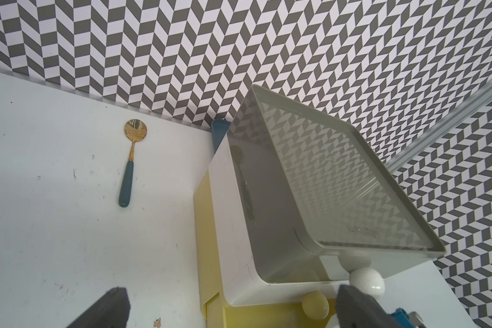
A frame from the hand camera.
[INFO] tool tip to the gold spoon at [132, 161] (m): 0.34
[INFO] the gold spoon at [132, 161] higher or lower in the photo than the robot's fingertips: higher
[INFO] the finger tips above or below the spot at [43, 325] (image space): above
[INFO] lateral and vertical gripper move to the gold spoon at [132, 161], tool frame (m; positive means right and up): (-0.16, -0.08)
